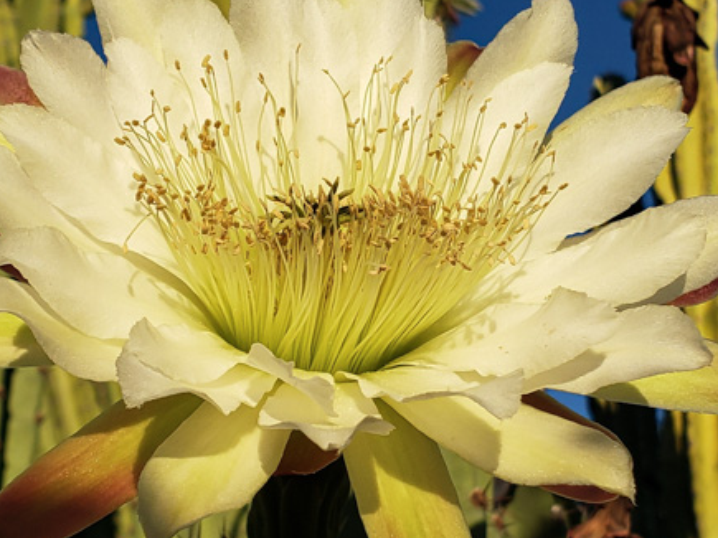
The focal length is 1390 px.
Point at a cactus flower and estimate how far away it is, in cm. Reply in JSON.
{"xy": [324, 258], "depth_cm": 22.9}
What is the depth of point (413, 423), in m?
0.204
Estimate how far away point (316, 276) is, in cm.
22.4
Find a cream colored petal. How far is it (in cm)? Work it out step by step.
Location: (525, 444)
Edges: (392, 405), (631, 472)
Size in the image = sqrt((631 - 392)^2 + (472 - 405)^2) = 248 px
Actual size: about 3.6 cm
Distance from the camera = focal length * actual size / size in the image = 1390 * 3.6 / 248 = 20.2 cm
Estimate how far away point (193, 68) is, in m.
0.234
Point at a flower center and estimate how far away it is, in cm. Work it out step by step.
Location: (340, 225)
Edges: (136, 195), (535, 218)
Size in the image = sqrt((535 - 136)^2 + (218 - 195)^2) = 400 px
Actual size: about 6.7 cm
Distance from the camera = focal length * actual size / size in the image = 1390 * 6.7 / 400 = 23.3 cm
